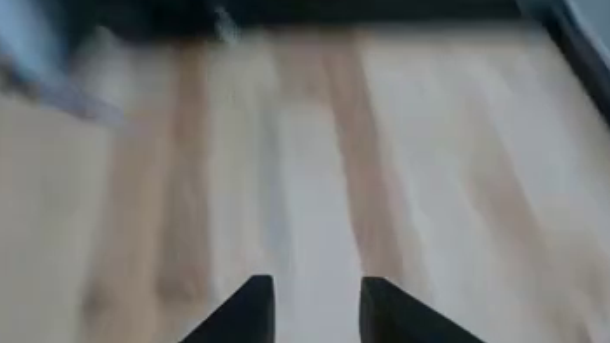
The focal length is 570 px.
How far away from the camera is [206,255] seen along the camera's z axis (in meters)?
0.365

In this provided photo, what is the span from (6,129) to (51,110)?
0.125 ft

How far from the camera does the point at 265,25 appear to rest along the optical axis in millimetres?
541

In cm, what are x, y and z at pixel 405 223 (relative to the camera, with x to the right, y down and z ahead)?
(6.9, 3.7, 39.7)

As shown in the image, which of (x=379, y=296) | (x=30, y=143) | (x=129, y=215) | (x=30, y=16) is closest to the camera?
(x=379, y=296)

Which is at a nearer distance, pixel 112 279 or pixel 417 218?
pixel 112 279

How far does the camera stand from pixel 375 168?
0.430 meters

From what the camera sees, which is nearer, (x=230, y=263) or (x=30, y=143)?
(x=230, y=263)

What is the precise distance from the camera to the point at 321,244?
37.8 centimetres

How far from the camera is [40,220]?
0.373 meters

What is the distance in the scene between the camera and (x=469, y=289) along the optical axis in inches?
14.31

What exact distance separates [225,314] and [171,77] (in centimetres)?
43.0

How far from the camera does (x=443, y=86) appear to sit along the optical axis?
504 millimetres

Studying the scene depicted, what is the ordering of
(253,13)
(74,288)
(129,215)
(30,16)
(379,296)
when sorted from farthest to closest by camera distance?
(253,13), (129,215), (74,288), (30,16), (379,296)

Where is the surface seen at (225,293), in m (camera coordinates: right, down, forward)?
(-0.050, 0.076, 0.347)

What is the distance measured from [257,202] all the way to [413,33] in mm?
261

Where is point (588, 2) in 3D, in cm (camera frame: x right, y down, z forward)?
(111.6, -66.7, 235.0)

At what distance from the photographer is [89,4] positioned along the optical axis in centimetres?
14.0

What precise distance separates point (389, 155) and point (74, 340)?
26.0cm

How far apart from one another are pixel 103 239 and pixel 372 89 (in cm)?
25.8

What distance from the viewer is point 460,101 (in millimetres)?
492

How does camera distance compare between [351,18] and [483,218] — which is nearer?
[483,218]

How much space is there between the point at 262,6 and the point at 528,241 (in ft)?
1.046
